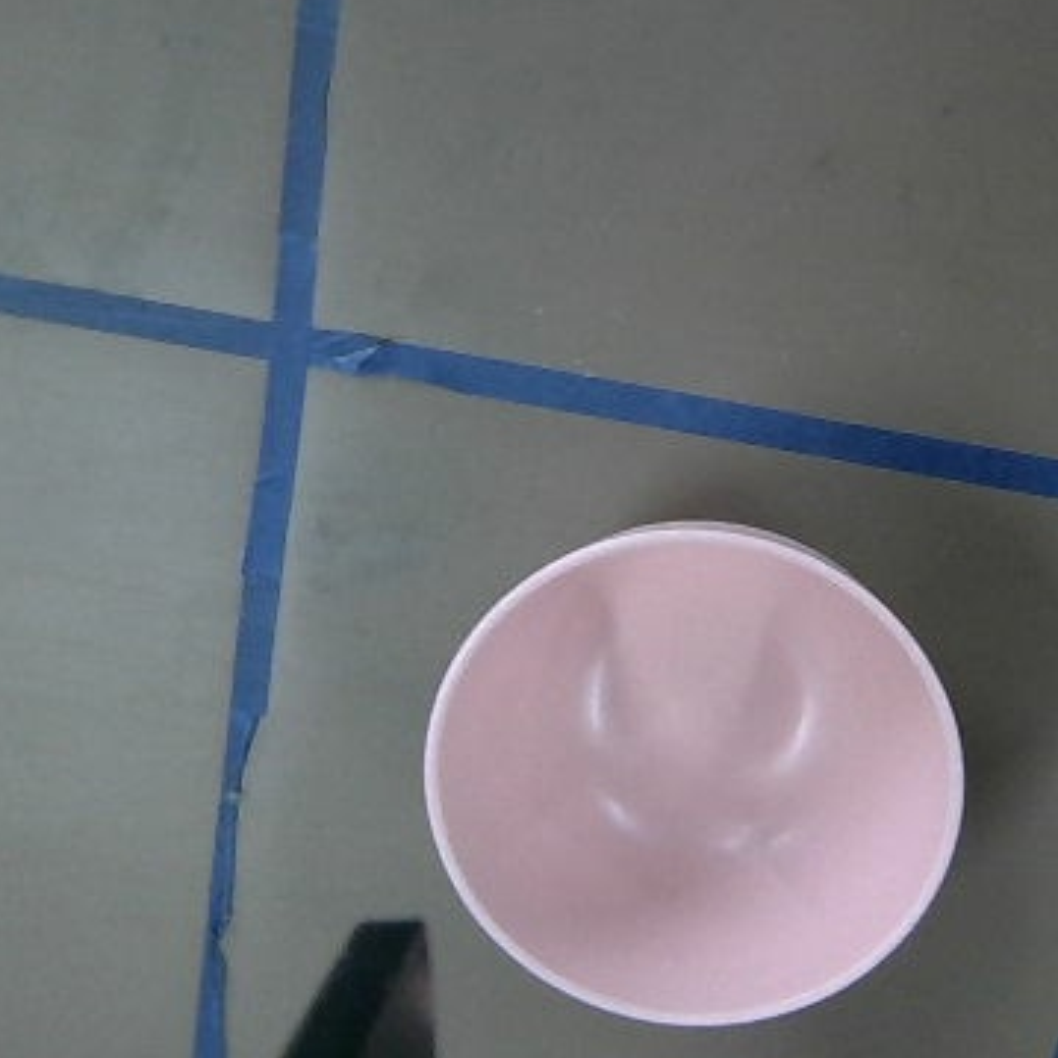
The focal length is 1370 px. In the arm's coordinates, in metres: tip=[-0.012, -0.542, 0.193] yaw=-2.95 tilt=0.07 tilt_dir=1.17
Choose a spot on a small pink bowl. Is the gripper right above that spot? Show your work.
Small pink bowl: at (694, 773)
Spot straight below the gripper: (821, 582)
Offset right in the image: about -0.034 m
Offset up in the image: about -0.058 m
Image right, in the arm's axes = (cos(yaw), sin(yaw)) = (cos(-2.95), sin(-2.95)) = (-0.982, -0.190)
Image up, in the arm's axes = (-sin(yaw), cos(yaw)) = (0.190, -0.982)
Move = offset right * image right + offset up * image up = -0.034 * (-0.982, -0.190) + (-0.058) * (0.190, -0.982) = (0.022, 0.063) m
New position = tip + move = (-0.012, -0.542) + (0.022, 0.063) = (0.010, -0.479) m
Length of the move = sqrt(0.022^2 + 0.063^2) = 0.067 m
Lined up (within 0.02 m)? 0.067 >= 0.02, so no
